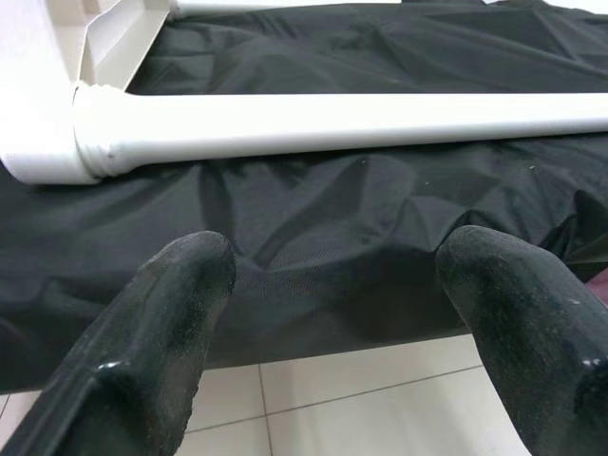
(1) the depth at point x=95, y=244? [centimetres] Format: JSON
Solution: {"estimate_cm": 17.5}
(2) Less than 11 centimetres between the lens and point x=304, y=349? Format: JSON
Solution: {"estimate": false}
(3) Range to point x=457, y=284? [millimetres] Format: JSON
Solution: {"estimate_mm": 93}
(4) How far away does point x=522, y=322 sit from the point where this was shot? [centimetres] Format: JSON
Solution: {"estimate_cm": 6.7}
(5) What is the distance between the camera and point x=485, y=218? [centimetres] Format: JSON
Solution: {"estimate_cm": 20.5}
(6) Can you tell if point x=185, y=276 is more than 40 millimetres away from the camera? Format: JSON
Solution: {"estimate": true}
